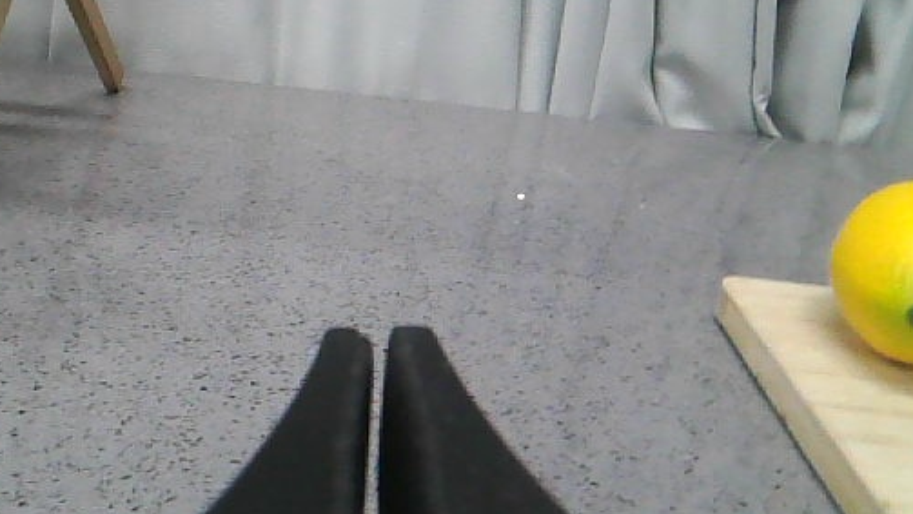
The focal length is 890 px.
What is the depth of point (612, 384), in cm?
33.6
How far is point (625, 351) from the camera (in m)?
0.360
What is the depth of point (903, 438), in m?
0.289
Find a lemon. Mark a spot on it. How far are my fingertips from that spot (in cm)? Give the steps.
Where the fingertips would meet: at (377, 390), depth: about 11.6 cm
Lemon: at (903, 275), depth: about 30.7 cm
Forward = object depth - fingertip depth = 30.7 - 11.6 = 19.1 cm
Right of the fingertips: about 17.8 cm
Down from the fingertips: about 1.4 cm
Straight-line distance = sqrt(forward^2 + right^2 + down^2) = sqrt(19.1^2 + 17.8^2 + 1.4^2) = 26.1 cm
